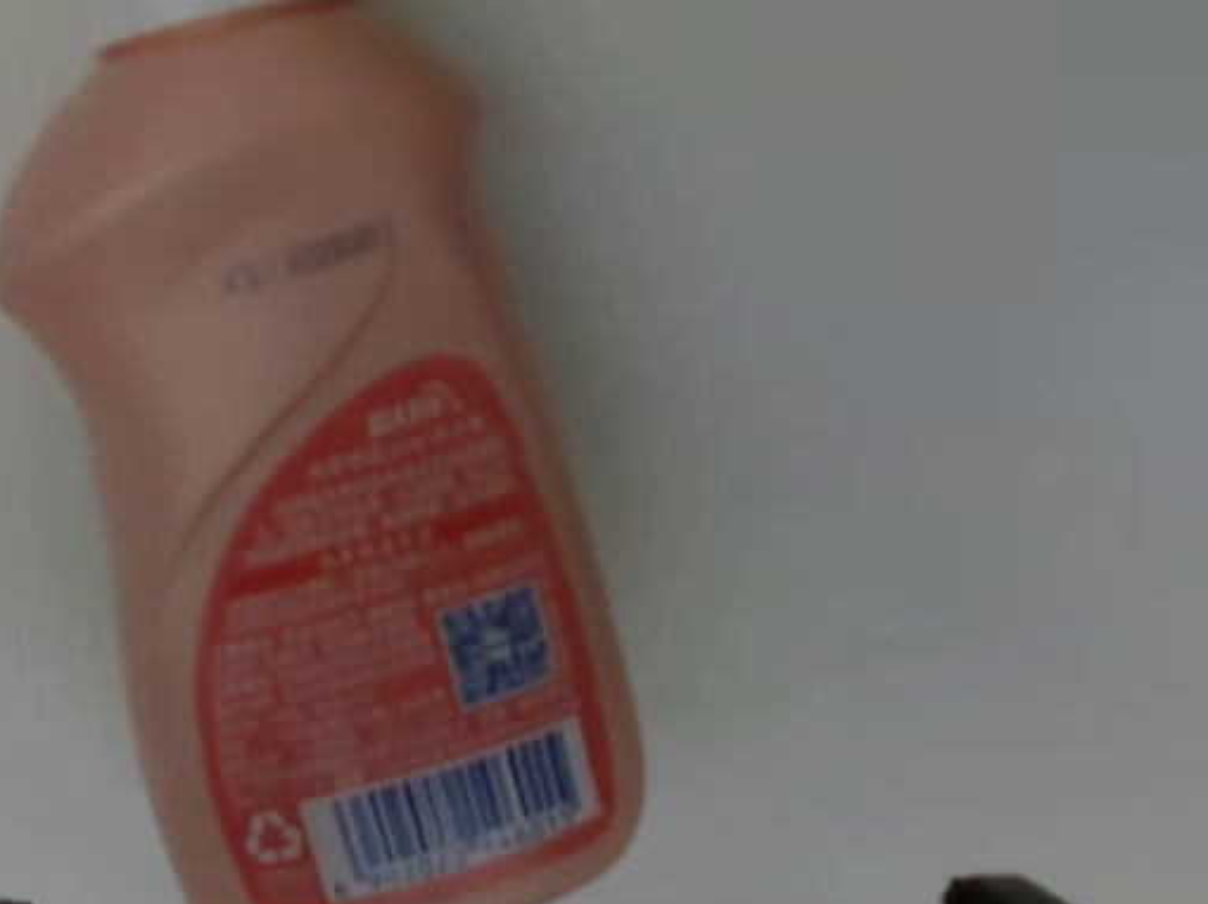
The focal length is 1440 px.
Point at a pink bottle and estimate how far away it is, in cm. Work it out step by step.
Pixel: (333, 544)
Opposite edges: (108, 514), (544, 400)
Size in pixels = √((544 - 108)² + (514 - 400)²) = 451 px
True size ≈ 4.5 cm
Distance from the camera = focal length · true size / size in pixels = 1440 · 4.5 / 451 = 14.4 cm
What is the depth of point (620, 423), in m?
0.183
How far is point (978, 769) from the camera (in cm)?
20.3
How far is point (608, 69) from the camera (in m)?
0.172
